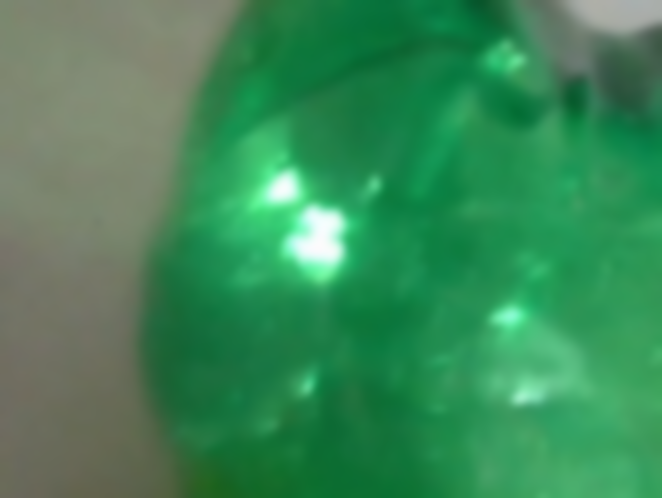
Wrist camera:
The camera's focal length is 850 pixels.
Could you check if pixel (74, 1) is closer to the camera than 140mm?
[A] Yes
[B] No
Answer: A
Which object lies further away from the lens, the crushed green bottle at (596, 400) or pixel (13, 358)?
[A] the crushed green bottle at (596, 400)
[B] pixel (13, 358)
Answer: B
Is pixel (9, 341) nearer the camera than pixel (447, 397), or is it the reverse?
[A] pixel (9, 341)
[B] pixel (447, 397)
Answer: B
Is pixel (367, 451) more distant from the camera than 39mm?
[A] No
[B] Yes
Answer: B
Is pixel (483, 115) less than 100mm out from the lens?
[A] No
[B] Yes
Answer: B
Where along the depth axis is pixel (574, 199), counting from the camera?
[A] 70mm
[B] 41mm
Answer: A
